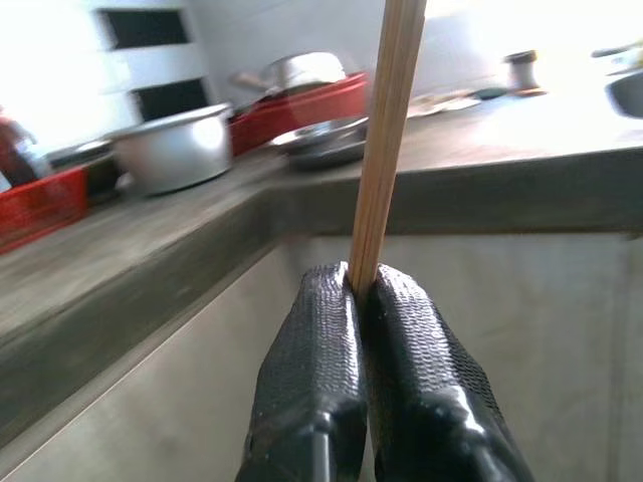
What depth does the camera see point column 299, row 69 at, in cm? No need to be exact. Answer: That's 86 cm.
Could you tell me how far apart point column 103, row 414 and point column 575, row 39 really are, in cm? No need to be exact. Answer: About 102 cm apart.
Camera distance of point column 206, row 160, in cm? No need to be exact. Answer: Maybe 75 cm.
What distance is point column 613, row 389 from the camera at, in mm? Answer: 518 mm.
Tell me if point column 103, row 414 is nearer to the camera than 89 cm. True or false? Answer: True.
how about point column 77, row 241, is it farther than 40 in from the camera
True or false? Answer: False.
